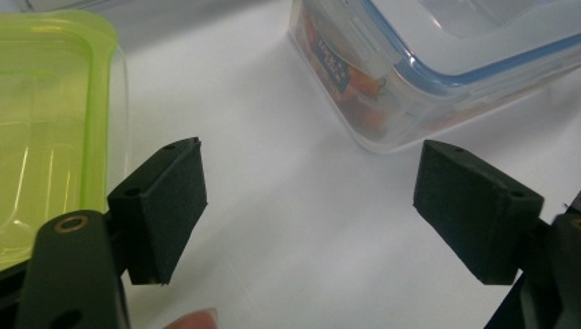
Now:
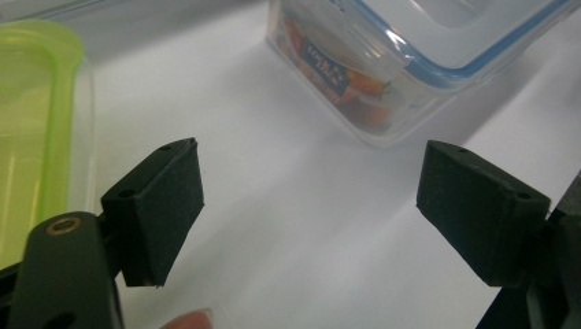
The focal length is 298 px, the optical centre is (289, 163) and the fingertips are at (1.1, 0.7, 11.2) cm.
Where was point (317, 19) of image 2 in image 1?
[325, 11]
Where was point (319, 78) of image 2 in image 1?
[326, 74]
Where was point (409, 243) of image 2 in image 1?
[408, 247]
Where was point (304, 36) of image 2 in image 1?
[317, 29]
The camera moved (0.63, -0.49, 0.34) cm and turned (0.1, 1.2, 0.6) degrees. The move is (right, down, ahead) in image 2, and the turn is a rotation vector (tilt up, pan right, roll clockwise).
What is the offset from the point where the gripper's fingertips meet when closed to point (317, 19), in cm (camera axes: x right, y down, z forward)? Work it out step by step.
Match in image 1: (325, 11)
Lens distortion: small
Without the rotation = (325, 11) rotated by (-0.1, -1.2, -0.6) degrees = (317, 12)
Shift in y = 12 - 19 = -7 px, too small to triangulate
Estimated depth ≈ 15.2 cm
Right of the camera = (x - centre x) · depth / focal length = (317 - 289) · 15.2 / 298 = 1.4 cm
Down from the camera = (y - centre y) · depth / focal length = (19 - 163) · 15.2 / 298 = -7.3 cm
From the fingertips = (right, down, depth) - fingertips = (1.4, -7.3, 15.2) - (1.1, 0.7, 11.2) = (0.3, -8.0, 4.0) cm
Between the fingers? no
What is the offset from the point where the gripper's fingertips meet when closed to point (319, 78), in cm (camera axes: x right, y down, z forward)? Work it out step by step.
Match in image 1: (326, 74)
Lens distortion: small
Without the rotation = (326, 74) rotated by (-0.1, -1.2, -0.6) degrees = (319, 74)
Shift in y = 74 - 78 = -4 px, too small to triangulate
Estimated depth ≈ 17.7 cm
Right of the camera = (x - centre x) · depth / focal length = (319 - 289) · 17.7 / 298 = 1.8 cm
Down from the camera = (y - centre y) · depth / focal length = (78 - 163) · 17.7 / 298 = -5.0 cm
From the fingertips = (right, down, depth) - fingertips = (1.8, -5.0, 17.7) - (1.1, 0.7, 11.2) = (0.7, -5.7, 6.5) cm
Between the fingers? no
